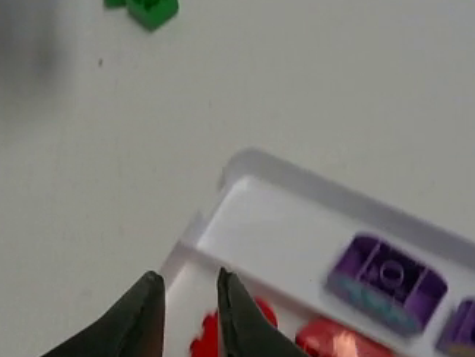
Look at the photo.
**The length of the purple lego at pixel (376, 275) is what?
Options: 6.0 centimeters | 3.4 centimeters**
6.0 centimeters

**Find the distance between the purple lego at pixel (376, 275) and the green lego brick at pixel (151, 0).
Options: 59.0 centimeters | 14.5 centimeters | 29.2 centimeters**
29.2 centimeters

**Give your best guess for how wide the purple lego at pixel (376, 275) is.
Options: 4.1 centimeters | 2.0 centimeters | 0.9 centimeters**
4.1 centimeters

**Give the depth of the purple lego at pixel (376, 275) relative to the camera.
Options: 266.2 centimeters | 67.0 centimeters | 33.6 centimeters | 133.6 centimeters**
33.6 centimeters

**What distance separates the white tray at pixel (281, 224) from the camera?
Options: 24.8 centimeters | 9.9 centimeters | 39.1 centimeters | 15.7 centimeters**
39.1 centimeters

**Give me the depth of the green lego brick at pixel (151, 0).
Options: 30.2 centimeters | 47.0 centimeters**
47.0 centimeters

